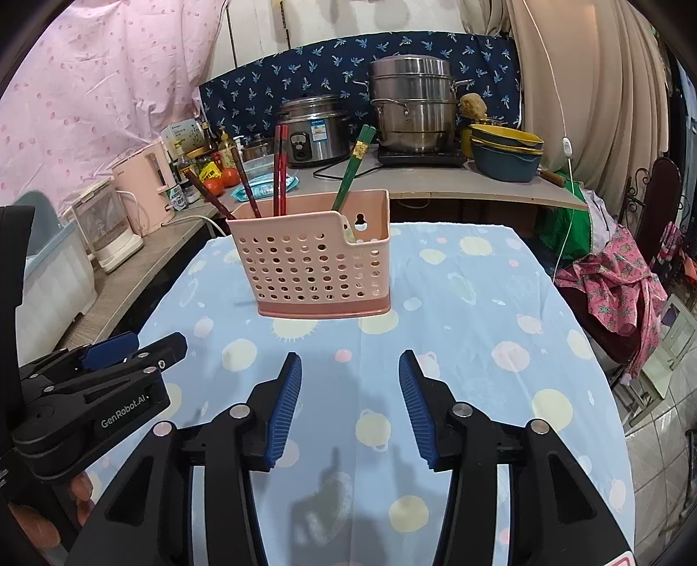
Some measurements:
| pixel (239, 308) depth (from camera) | 37.8 cm |
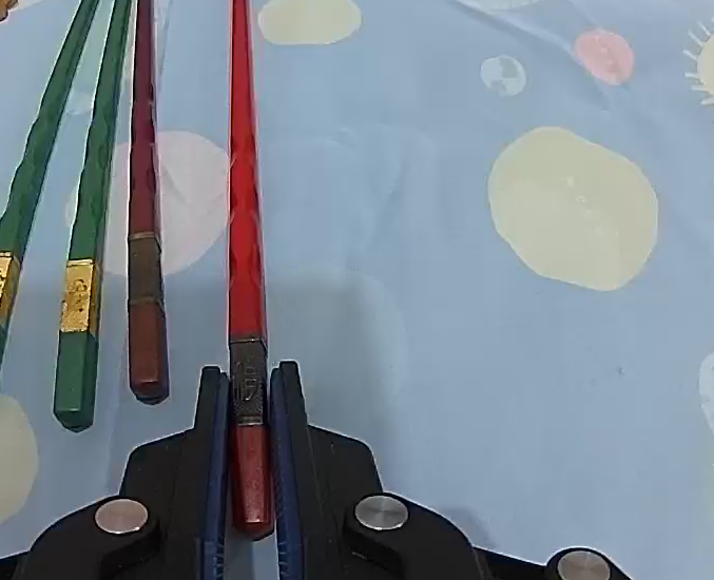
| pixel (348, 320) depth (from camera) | 13.8 cm |
